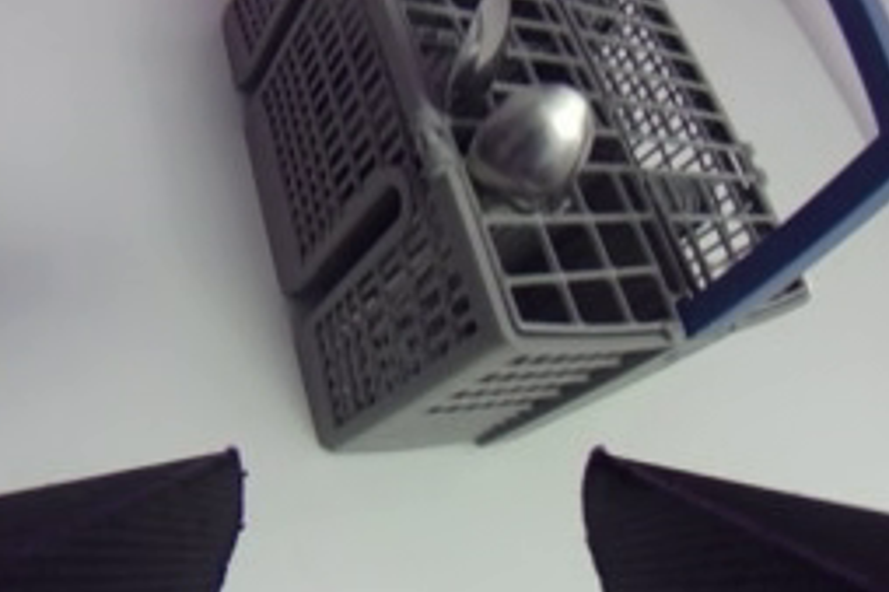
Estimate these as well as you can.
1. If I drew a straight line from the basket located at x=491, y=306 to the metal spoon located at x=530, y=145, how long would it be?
about 4.2 centimetres
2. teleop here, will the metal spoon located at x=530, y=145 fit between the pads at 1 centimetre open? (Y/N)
N
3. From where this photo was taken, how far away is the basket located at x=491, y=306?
about 18.9 centimetres
